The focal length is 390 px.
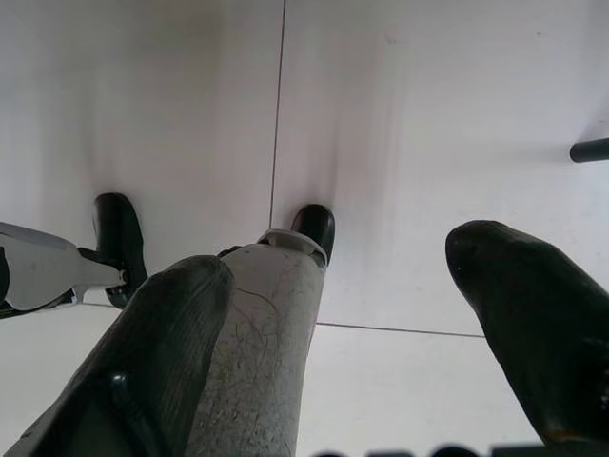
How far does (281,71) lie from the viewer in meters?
0.582

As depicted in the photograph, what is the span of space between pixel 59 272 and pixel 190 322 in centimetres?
42.4

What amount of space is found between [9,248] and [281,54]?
0.432 metres

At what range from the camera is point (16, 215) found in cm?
63.2

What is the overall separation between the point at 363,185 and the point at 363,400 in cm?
34.8

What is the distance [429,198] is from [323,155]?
176mm

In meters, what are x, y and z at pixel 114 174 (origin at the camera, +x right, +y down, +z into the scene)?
(-0.308, -0.078, 0.618)

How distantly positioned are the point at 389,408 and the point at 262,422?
0.592m

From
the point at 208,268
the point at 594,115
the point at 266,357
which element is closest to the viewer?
the point at 208,268

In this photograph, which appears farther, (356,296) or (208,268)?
(356,296)

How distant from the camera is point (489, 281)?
0.269ft

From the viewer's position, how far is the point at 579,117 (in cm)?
56.6

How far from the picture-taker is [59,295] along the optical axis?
0.418m

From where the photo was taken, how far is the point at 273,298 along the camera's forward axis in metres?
0.161

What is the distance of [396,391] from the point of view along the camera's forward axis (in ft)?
2.029

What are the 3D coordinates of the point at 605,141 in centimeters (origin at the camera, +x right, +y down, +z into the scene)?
(40.8, -11.0, 51.8)

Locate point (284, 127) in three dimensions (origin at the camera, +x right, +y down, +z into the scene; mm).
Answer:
(-32, -148, 591)

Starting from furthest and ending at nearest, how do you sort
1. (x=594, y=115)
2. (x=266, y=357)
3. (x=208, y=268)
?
(x=594, y=115) > (x=266, y=357) > (x=208, y=268)

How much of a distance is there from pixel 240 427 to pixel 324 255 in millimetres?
215

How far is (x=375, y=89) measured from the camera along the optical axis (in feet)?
1.889

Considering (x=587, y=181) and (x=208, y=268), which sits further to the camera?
(x=587, y=181)

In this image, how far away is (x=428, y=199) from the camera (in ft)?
1.929

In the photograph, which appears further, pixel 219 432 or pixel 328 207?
pixel 328 207
